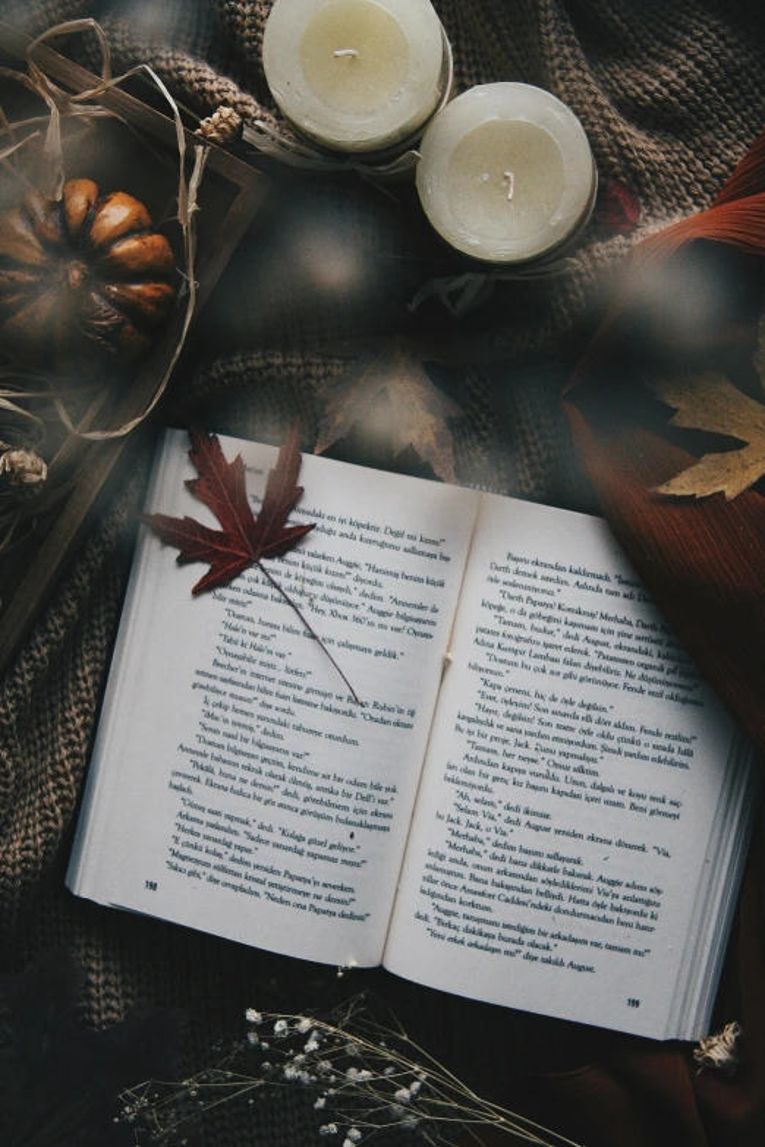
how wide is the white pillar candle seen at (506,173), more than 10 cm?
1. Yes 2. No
2. No
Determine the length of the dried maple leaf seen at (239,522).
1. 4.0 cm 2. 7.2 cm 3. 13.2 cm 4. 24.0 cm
3. 13.2 cm
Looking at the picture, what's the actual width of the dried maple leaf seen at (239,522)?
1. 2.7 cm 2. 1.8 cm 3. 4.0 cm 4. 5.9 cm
4. 5.9 cm
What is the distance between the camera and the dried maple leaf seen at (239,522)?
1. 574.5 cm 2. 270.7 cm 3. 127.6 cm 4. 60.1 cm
4. 60.1 cm
